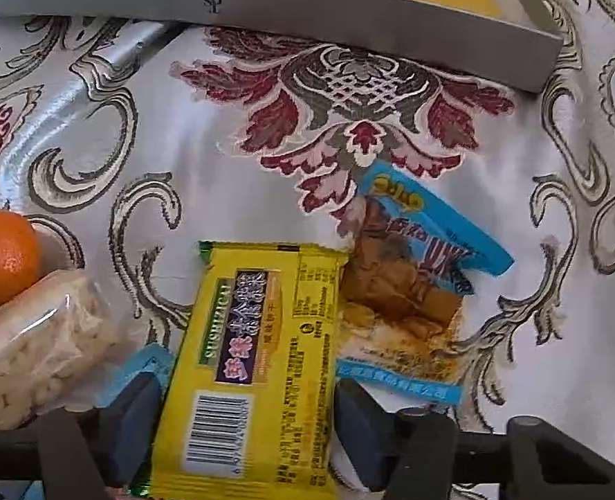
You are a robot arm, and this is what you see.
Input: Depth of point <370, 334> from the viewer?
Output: 0.204 m
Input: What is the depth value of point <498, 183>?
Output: 0.221 m
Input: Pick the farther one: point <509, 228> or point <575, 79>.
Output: point <575, 79>
